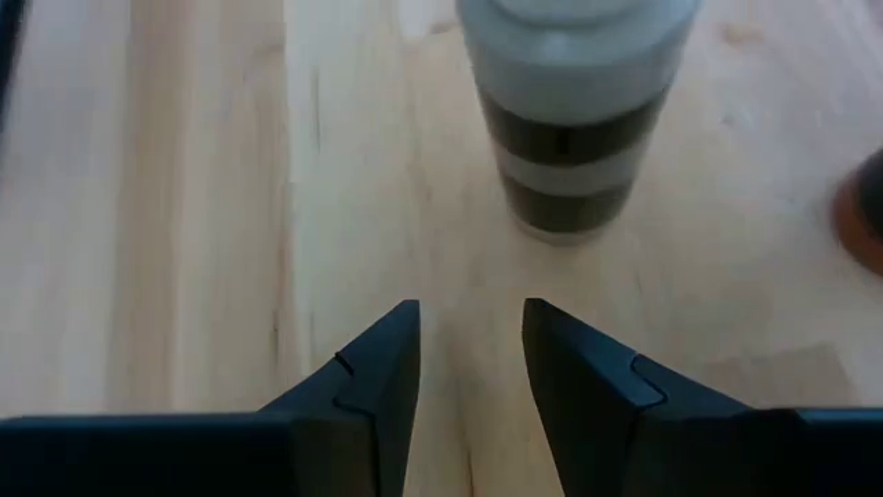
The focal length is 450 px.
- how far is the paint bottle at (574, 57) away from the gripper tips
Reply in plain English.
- The paint bottle at (574, 57) lies roughly 68 mm from the fingertips.
